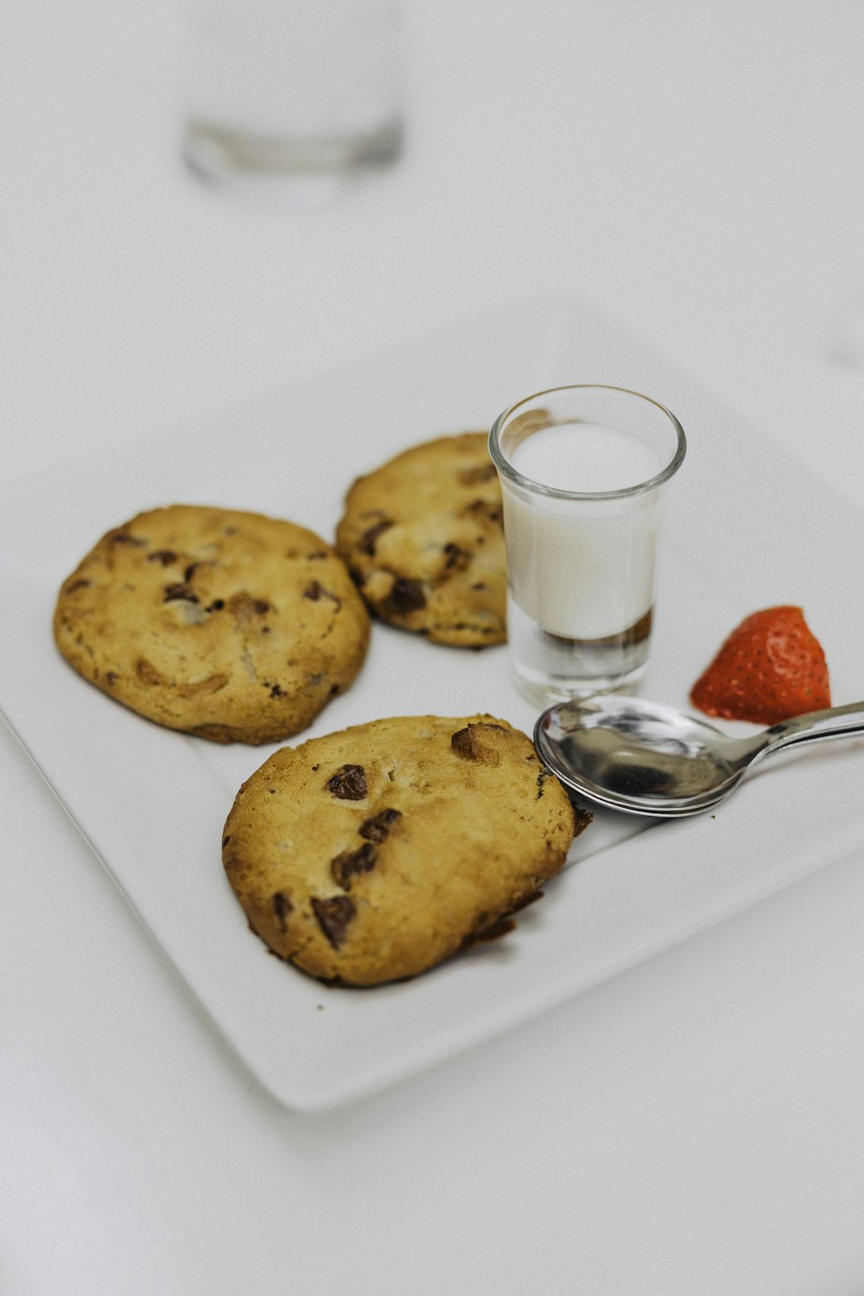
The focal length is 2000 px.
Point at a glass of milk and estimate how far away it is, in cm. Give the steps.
Location: (583, 533)
Opposite edges: (573, 696), (591, 385)
Size in pixels = √((591 − 573)² + (696 − 385)²) = 312 px
Actual size ≈ 7.2 cm
Depth = focal length × actual size ÷ size in pixels = 2000 × 7.2 ÷ 312 = 46.2 cm
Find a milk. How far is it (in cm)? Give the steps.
Location: (581, 536)
Opposite edges: (581, 422), (581, 638)
Size in pixels = 638 − 422 = 216 px
Actual size ≈ 4.9 cm
Depth = focal length × actual size ÷ size in pixels = 2000 × 4.9 ÷ 216 = 45.4 cm
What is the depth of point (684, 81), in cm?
79.5
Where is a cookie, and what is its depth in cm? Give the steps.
Location: (394, 845)
Opposite edges: (233, 886), (568, 798)
Size in pixels = √((568 − 233)² + (886 − 798)²) = 346 px
Actual size ≈ 7.1 cm
Depth = focal length × actual size ÷ size in pixels = 2000 × 7.1 ÷ 346 = 41.0 cm
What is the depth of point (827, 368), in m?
0.61
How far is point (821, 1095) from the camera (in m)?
0.40
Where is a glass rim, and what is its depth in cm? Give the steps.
Location: (587, 494)
Opposite edges: (488, 445), (685, 450)
Size in pixels = √((685 − 488)² + (450 − 445)²) = 197 px
Actual size ≈ 4.4 cm
Depth = focal length × actual size ÷ size in pixels = 2000 × 4.4 ÷ 197 = 44.7 cm
